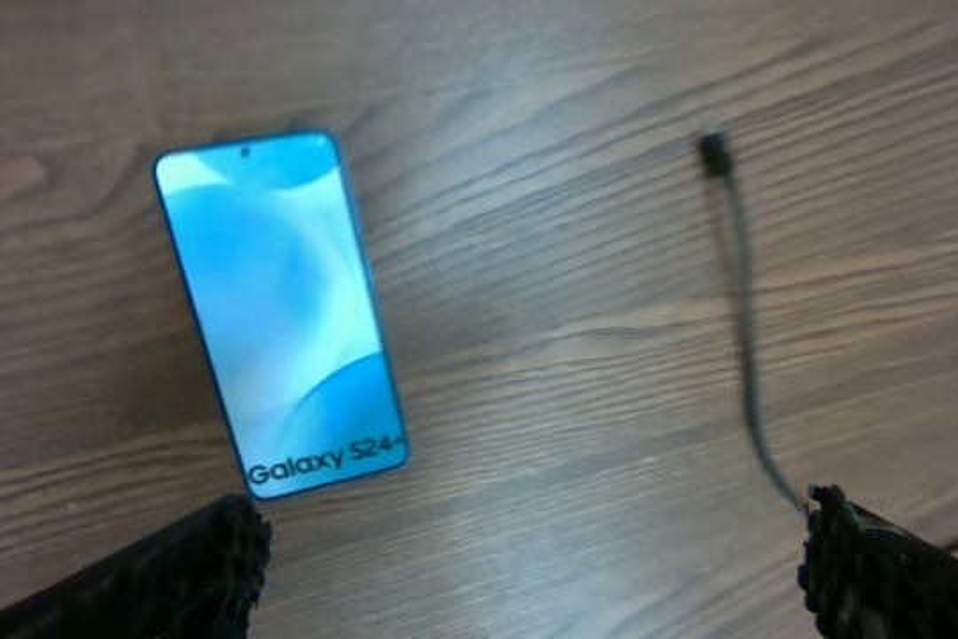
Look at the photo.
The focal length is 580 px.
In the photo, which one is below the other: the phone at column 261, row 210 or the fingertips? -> In the photo, the fingertips are below the phone at column 261, row 210.
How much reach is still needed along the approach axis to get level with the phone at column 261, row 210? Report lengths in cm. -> About 16.9 cm.
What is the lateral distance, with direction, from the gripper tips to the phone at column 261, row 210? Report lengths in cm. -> Probably 11.8 cm to the left.
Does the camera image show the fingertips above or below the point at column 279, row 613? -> In the camera image, the fingertips are above the point at column 279, row 613.
